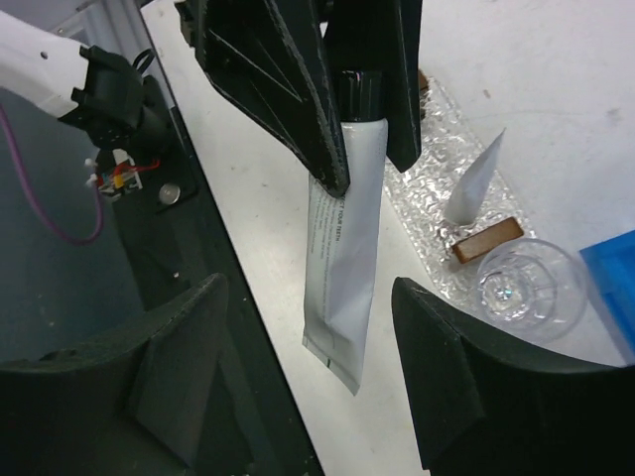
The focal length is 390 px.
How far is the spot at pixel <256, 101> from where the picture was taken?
16.4 cm

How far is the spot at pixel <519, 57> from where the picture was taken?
44.3 cm

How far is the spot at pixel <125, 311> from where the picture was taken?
49.2 cm

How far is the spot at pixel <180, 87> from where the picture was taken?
54.8 cm

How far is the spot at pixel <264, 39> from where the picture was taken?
14.7 cm

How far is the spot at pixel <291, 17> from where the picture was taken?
12.3 cm

